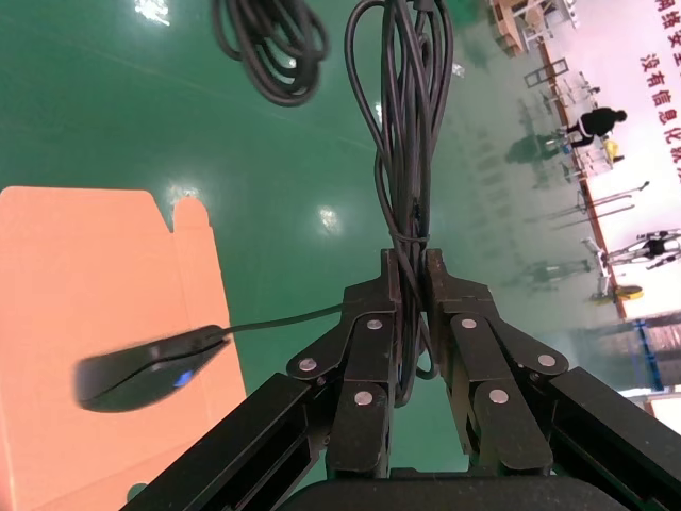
For my depth test, please say which of the spot at (x=438, y=276) and the spot at (x=100, y=347) is the farther object.
spot at (x=100, y=347)
The spot at (x=510, y=368) is how far from the camera in cm?
10.0
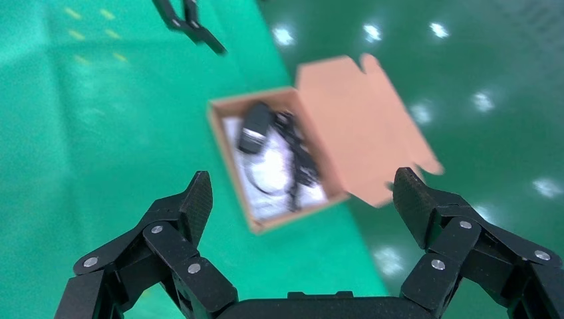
The spot at (x=38, y=50) is how far from the camera in cm?
50.3
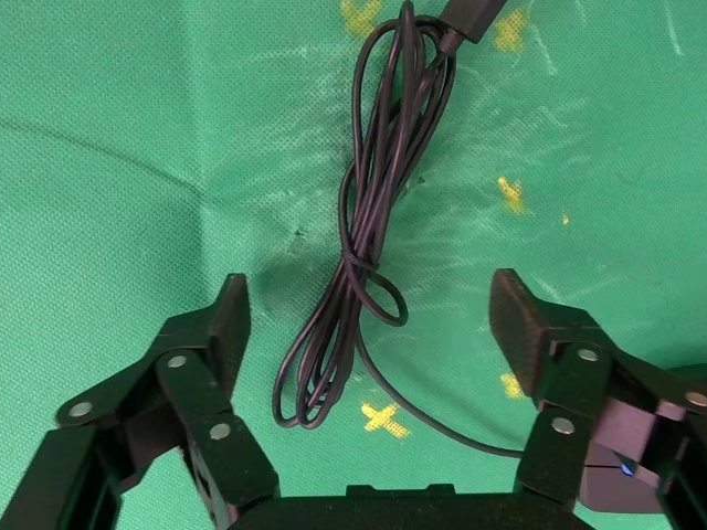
The spot at (x=252, y=216) is how far from the camera in cm?
15.9
